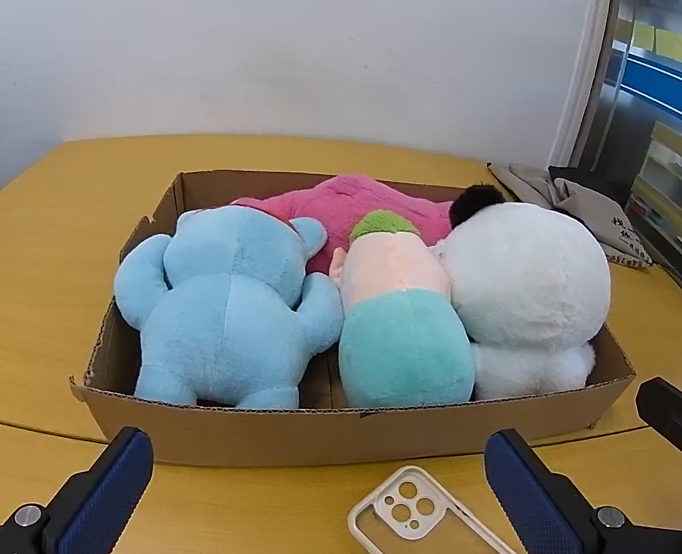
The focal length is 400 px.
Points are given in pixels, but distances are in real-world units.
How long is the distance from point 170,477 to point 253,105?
0.820 metres

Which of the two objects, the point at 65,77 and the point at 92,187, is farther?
the point at 65,77

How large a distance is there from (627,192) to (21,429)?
1.251 metres

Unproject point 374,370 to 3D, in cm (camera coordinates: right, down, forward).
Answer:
(2.1, 5.8, 24.4)

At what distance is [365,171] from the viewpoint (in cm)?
77.7

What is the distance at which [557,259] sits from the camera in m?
0.269

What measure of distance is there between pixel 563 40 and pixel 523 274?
918 millimetres

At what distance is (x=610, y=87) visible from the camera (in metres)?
0.827

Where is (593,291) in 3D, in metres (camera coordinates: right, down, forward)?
(0.199, 0.007, 0.270)

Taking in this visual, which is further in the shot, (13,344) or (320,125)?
(320,125)

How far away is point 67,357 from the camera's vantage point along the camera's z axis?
31.3 cm

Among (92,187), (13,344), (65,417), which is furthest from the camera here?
(92,187)

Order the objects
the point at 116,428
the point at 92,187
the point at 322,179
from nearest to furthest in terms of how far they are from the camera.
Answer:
1. the point at 116,428
2. the point at 322,179
3. the point at 92,187

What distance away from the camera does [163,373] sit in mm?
240

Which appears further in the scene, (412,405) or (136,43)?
(136,43)

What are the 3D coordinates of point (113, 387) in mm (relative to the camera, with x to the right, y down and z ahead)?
(-160, 75, 243)

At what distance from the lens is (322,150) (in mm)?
852

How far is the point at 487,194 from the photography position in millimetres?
323

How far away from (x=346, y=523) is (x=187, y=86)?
2.971 ft

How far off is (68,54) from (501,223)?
996 mm

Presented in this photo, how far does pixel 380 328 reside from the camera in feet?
0.850

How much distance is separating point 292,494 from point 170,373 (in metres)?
0.121

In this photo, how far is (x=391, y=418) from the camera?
23.3 cm
